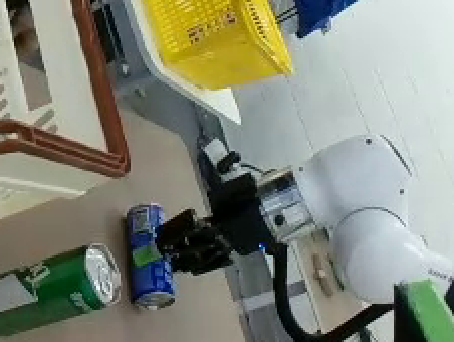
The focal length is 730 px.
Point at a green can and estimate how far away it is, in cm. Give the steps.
Pixel: (71, 284)
Endpoints: (30, 266), (47, 322)
Span in the image = sqrt((47 - 30)**2 + (322 - 266)**2) = 59 px
Actual span ~ 4.7 cm
Distance = focal length * actual span / span in the image = 730 * 4.7 / 59 = 58.2 cm
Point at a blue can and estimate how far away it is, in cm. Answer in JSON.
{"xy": [151, 270], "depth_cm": 88.5}
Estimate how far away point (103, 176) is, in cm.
46.9
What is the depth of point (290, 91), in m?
4.759
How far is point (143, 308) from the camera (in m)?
0.905
